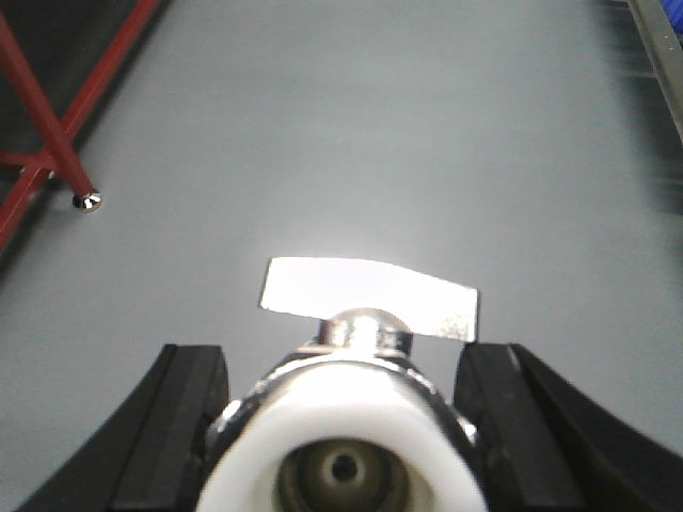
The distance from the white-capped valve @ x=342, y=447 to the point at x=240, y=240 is 1350 millimetres.
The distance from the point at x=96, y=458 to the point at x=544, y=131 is 1760 millimetres.
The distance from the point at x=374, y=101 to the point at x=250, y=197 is 532 millimetres.
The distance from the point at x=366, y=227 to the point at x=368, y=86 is 565 millimetres.
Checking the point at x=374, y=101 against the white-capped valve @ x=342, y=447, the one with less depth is the white-capped valve @ x=342, y=447.
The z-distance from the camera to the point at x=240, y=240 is 1431 millimetres.
